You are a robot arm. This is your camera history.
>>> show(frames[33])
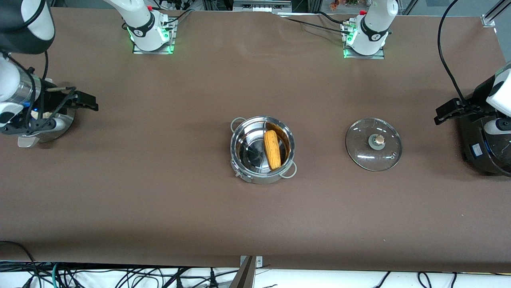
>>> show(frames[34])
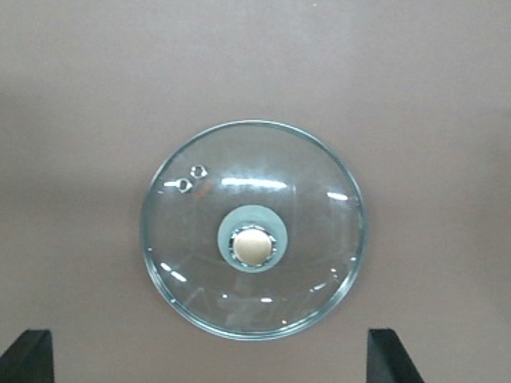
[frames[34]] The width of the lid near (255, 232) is 237 millimeters.
